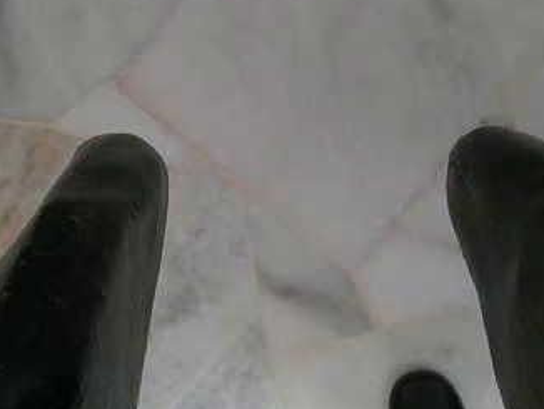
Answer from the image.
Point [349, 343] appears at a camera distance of 26.0 inches.
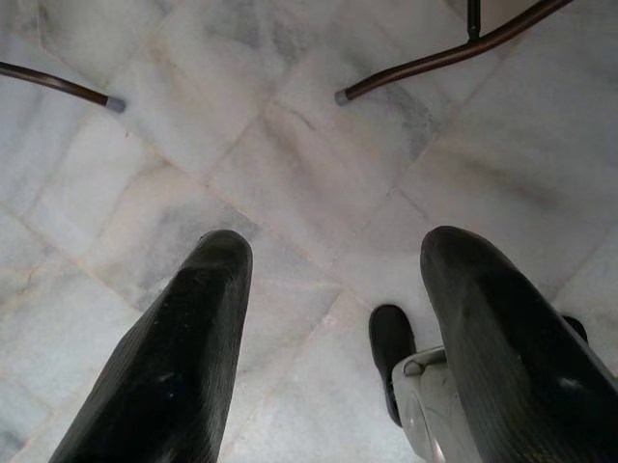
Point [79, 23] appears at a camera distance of 30.2 inches.
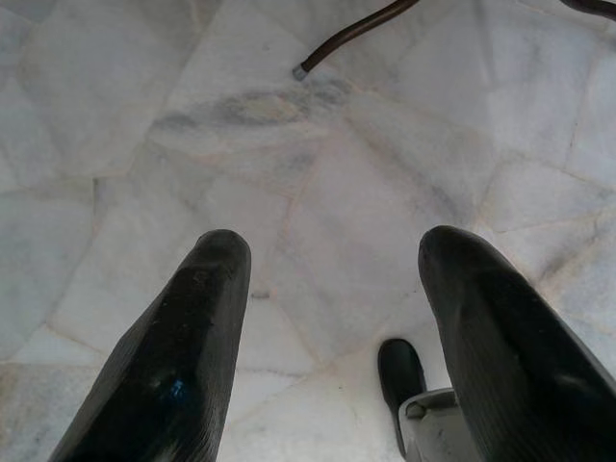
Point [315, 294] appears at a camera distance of 26.4 inches.
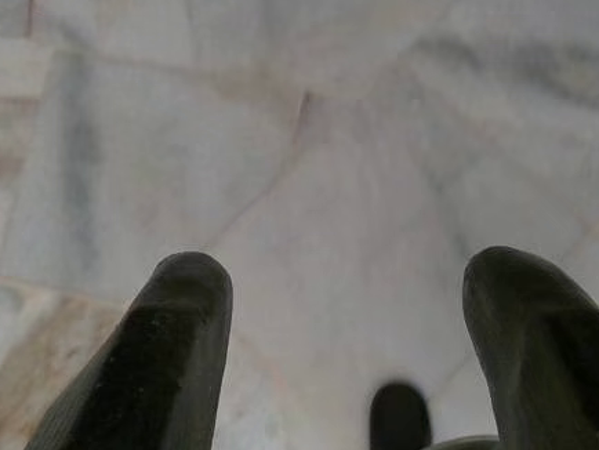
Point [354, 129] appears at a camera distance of 27.5 inches.
